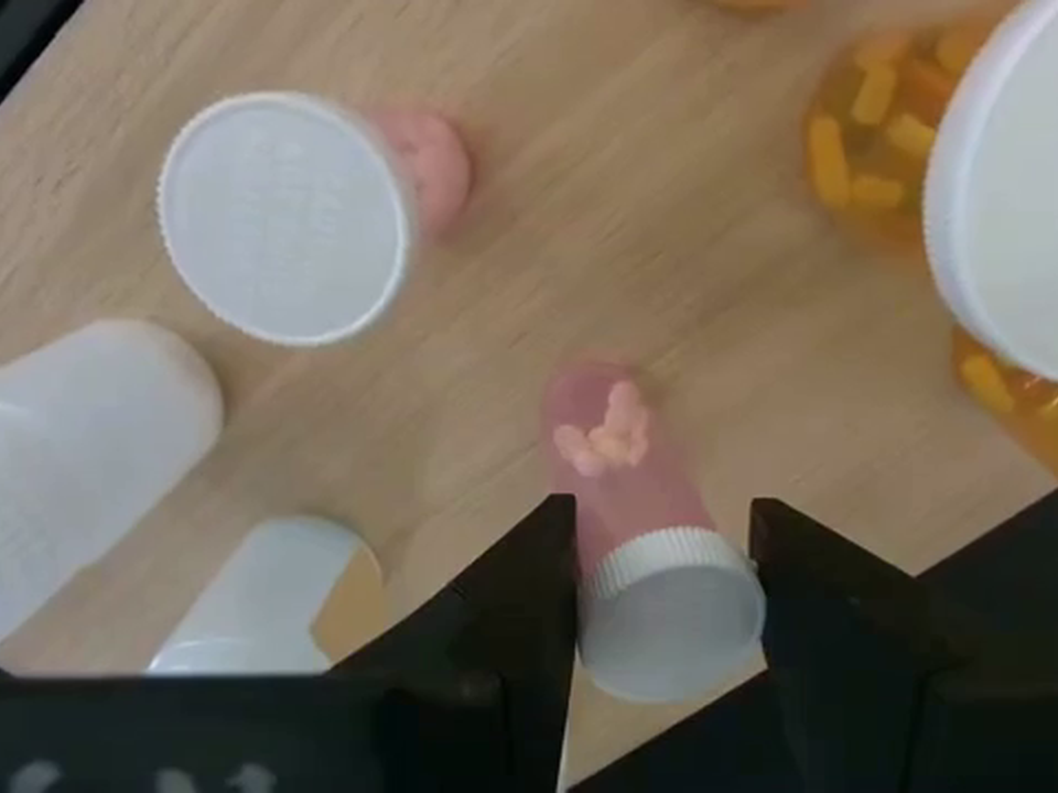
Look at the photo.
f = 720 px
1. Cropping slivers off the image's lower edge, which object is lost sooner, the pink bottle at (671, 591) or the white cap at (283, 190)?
the pink bottle
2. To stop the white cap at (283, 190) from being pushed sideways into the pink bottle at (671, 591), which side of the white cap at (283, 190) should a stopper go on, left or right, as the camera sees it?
right
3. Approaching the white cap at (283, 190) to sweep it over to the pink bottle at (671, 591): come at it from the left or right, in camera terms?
left
